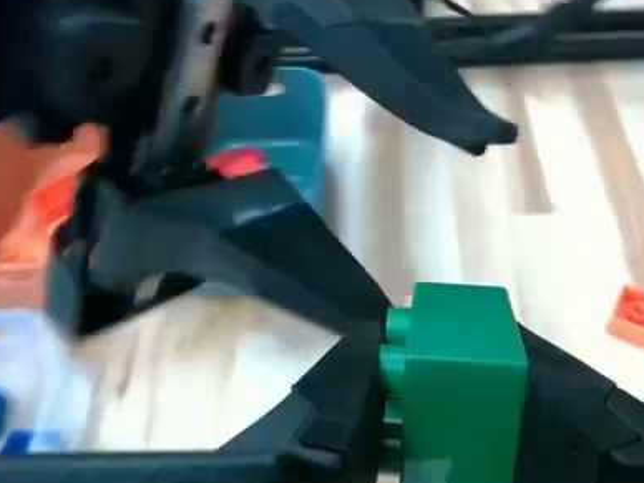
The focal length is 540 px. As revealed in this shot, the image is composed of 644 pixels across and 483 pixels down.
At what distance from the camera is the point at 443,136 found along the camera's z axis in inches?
4.09

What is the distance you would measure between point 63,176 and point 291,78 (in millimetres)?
234

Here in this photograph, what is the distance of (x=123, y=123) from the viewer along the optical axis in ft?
0.491

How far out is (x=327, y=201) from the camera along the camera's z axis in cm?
50.0

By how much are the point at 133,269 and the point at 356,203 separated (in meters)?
0.353

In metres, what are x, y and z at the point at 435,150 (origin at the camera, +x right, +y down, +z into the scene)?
(0.112, -0.089, 0.520)

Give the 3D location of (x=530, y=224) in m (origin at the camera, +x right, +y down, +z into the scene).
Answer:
(0.181, -0.015, 0.450)

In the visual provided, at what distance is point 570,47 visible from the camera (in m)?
0.565

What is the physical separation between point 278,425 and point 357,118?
1.721 ft

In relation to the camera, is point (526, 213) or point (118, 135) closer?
point (118, 135)

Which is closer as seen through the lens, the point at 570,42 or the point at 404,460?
the point at 404,460

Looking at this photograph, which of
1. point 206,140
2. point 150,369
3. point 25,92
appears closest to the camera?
point 25,92

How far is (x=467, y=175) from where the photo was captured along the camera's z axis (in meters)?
0.495

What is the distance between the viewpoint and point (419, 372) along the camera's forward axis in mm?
83

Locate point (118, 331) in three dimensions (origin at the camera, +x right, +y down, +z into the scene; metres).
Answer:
(-0.160, 0.072, 0.446)

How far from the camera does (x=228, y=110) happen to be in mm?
523

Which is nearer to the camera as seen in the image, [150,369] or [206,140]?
[206,140]

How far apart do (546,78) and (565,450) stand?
581 millimetres

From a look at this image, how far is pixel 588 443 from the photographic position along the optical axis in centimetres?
5.8

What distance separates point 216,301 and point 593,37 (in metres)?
0.489

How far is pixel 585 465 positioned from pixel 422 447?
1.22 inches

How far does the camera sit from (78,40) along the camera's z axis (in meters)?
0.129

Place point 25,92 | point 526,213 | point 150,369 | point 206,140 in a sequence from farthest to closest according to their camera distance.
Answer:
point 526,213
point 150,369
point 206,140
point 25,92
